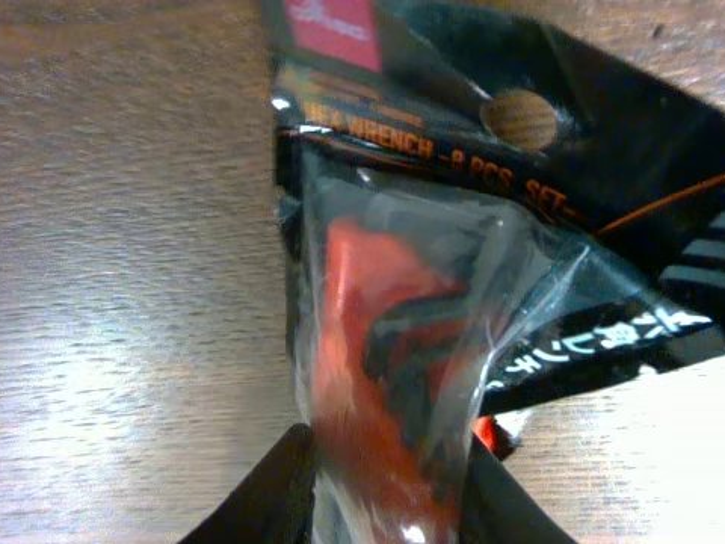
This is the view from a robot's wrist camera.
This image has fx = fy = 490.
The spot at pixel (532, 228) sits 8.0 cm from the camera.
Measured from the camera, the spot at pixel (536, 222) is 8.0 cm away.
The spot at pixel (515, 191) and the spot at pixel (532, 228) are 0.7 cm apart.
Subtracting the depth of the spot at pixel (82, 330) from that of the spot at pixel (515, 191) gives -3.5 cm.
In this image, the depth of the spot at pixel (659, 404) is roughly 10.4 cm.
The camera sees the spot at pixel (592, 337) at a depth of 8.5 cm.
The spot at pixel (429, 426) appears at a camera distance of 7.1 cm.
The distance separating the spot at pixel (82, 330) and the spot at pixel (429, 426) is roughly 8.8 cm.
